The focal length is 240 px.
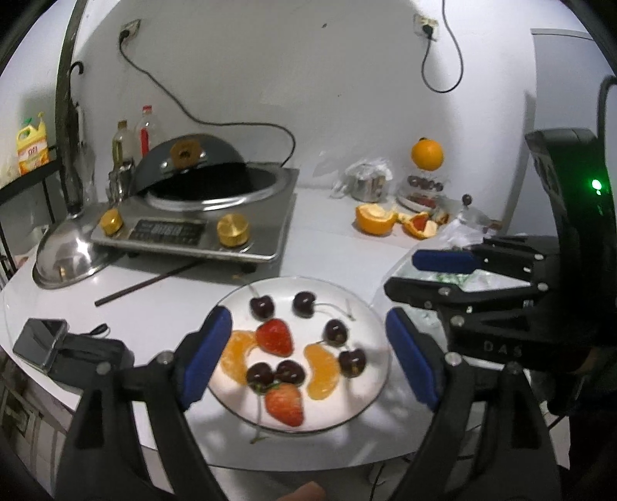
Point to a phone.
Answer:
(39,343)

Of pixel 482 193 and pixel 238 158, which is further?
pixel 482 193

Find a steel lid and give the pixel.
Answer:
(66, 254)

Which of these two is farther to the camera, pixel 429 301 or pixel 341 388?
pixel 341 388

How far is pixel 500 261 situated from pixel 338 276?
24.4 cm

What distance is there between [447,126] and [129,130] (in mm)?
1032

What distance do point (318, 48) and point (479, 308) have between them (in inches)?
28.70

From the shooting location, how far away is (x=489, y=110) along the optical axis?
0.573 meters

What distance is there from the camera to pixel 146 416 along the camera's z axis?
5.44 inches

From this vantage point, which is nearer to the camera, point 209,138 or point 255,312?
point 255,312

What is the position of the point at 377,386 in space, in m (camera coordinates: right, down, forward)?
(0.059, 0.117, 0.171)

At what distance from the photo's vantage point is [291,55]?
509 mm

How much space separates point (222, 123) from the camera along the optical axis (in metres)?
0.600

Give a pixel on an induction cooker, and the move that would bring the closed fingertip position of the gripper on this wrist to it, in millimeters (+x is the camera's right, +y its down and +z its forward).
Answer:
[193,227], offset (-154, -63, 163)

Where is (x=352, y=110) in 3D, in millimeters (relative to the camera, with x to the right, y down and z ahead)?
(131, -407, 605)

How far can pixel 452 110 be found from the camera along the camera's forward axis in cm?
59.0

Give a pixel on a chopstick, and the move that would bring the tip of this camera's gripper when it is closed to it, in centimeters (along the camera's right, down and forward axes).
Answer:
(147, 283), offset (-23.6, 1.7, 15.8)

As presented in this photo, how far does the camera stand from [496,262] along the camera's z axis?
13.2 cm

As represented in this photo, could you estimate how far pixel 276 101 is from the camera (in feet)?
1.908

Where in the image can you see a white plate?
[359, 405]

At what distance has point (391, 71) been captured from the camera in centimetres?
53.7

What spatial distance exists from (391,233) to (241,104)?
543 mm
